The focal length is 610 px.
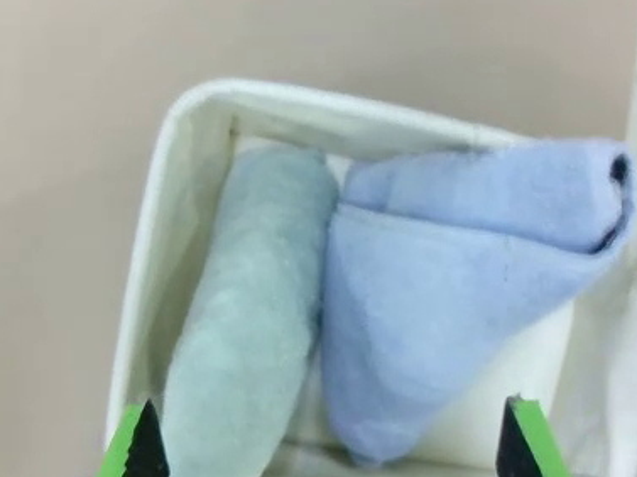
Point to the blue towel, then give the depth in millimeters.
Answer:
(453,276), 274 millimeters

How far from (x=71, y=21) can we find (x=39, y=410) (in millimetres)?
283

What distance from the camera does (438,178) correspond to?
28.4 centimetres

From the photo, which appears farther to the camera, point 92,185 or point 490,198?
point 92,185

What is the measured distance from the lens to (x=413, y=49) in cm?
40.0

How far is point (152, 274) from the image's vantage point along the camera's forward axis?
279 millimetres

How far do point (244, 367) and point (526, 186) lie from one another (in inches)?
5.77

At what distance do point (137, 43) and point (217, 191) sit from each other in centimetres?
12.5

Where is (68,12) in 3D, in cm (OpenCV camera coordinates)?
(-17.9, -16.2, 39.6)

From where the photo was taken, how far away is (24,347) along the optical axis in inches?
16.02

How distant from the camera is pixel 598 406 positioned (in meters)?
0.34

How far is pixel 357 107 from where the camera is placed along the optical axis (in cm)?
26.4

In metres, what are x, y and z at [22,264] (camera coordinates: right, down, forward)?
(-0.211, 0.018, 0.404)

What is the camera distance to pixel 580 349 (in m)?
0.37

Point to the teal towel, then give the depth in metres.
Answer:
[225,356], 0.274 metres

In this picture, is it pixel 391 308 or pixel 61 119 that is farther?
pixel 61 119

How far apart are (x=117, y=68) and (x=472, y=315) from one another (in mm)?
286

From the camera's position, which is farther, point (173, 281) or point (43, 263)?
point (43, 263)

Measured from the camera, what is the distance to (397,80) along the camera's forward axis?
40.1cm
